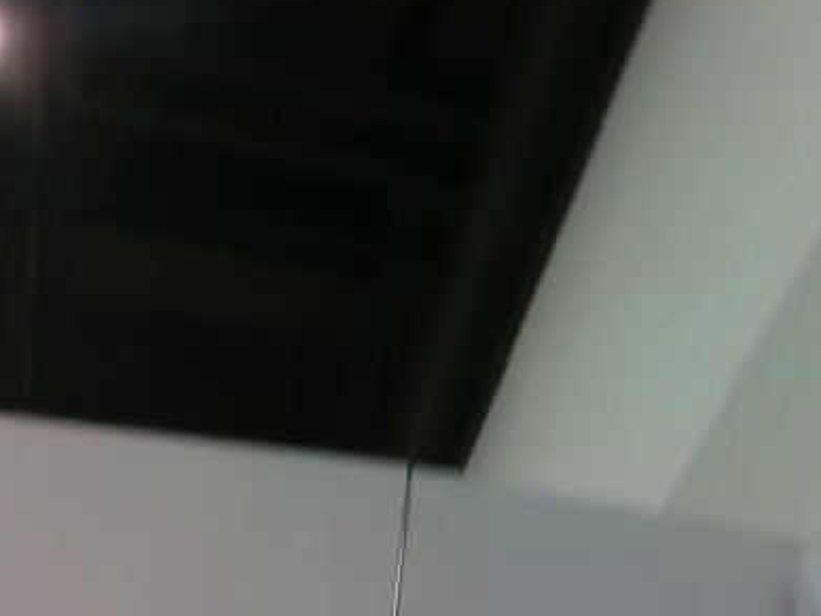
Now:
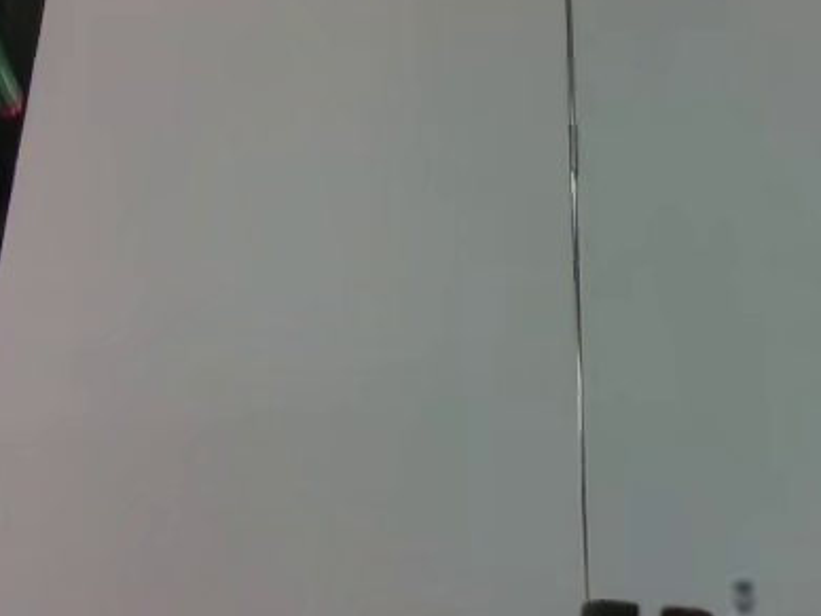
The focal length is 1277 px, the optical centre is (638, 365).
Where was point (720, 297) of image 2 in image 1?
out of view
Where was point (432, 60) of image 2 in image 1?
[272, 562]
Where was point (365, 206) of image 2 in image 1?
out of view
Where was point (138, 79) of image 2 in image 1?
out of view
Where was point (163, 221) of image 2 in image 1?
out of view
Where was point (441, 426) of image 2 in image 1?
out of view
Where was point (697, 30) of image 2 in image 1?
[526, 555]
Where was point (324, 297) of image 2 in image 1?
out of view
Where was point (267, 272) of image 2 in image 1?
out of view
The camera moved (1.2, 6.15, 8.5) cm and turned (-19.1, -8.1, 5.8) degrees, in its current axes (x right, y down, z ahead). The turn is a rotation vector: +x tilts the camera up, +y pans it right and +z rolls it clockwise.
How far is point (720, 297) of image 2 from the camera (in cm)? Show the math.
Same point in image 1: out of view, so can't triangulate
Estimated depth ~ 95.3 cm
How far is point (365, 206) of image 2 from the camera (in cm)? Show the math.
Same point in image 1: out of view, so can't triangulate
Estimated depth ~ 94.0 cm
